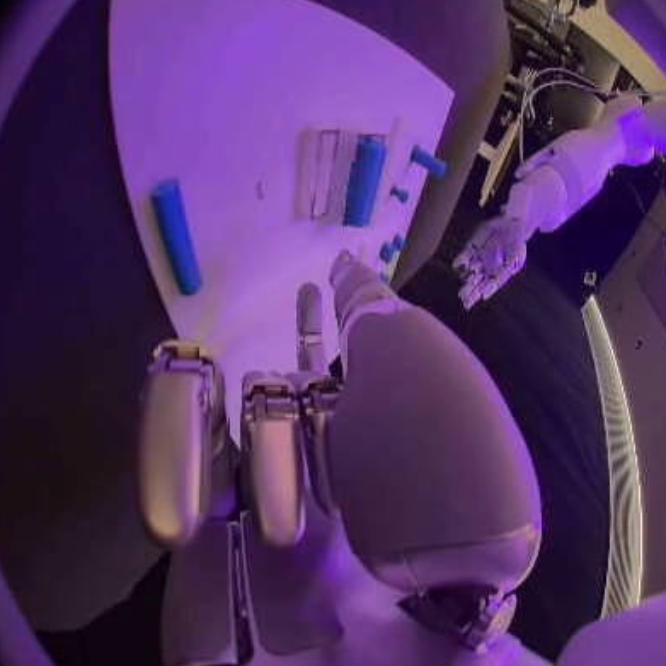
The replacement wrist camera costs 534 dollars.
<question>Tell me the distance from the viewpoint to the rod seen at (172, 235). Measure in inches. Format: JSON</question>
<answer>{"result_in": 3.6}</answer>
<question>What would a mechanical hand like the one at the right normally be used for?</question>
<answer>Grasping and handling objects</answer>
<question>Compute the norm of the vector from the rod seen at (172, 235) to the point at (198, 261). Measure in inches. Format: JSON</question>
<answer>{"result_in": 1.4}</answer>
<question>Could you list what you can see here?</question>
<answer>I can see a robot hand up close, a pale tabletop with blue cylinders and smaller blue pieces on it, and another robot arm with a hand at the right.</answer>
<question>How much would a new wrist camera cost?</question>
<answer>A replacement wrist camera costs 534 dollars.</answer>
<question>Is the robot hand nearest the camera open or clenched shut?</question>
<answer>It looks open, with its fingers extended and nothing held in them.</answer>
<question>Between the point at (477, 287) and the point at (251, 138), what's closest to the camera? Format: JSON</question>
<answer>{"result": "point at (251, 138)"}</answer>
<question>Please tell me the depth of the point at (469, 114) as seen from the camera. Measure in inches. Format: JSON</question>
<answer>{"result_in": 13.3}</answer>
